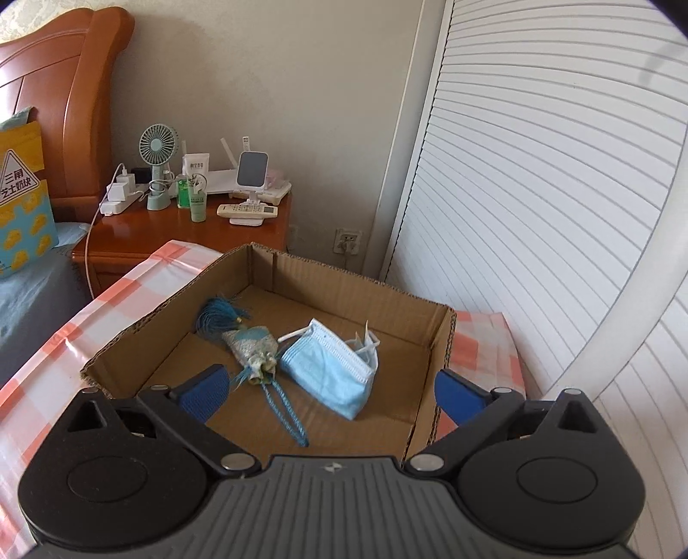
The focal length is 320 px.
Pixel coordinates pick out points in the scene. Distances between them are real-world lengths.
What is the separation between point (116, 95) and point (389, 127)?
83.2 cm

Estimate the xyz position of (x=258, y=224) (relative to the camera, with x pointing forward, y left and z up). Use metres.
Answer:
(0.680, 0.164, 0.156)

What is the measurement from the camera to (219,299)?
330 millimetres

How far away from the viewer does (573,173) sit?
0.299 m

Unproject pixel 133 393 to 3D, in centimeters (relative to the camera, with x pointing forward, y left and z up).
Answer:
(24.7, 18.6, -9.2)

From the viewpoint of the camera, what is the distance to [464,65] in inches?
21.31

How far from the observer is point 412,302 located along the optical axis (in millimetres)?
338

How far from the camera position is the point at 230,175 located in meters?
0.790

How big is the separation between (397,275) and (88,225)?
2.933 feet

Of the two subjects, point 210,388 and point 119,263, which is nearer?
point 210,388

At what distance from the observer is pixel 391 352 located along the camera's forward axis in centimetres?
34.9

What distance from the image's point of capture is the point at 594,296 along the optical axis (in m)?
0.275

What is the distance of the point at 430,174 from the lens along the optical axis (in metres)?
0.751

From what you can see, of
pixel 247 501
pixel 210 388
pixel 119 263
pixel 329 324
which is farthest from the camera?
pixel 119 263

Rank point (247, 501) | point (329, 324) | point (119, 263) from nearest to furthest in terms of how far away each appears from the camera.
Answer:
point (247, 501) → point (329, 324) → point (119, 263)

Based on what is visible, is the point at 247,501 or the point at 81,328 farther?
the point at 81,328

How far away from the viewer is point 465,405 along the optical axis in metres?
0.104

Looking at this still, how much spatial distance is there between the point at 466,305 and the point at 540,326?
20.4 cm

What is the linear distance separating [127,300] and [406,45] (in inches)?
35.18

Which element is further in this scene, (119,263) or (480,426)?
(119,263)

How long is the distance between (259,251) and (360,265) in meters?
0.753

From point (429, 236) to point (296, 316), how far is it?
0.490 m

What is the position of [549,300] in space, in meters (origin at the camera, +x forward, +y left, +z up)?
(0.353, -0.284, -0.007)
